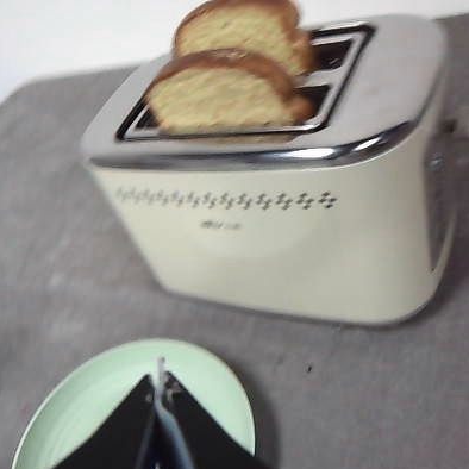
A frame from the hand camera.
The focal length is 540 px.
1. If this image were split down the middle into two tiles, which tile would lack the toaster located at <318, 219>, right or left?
Left
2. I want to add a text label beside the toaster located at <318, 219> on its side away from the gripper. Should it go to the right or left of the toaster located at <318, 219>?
Right
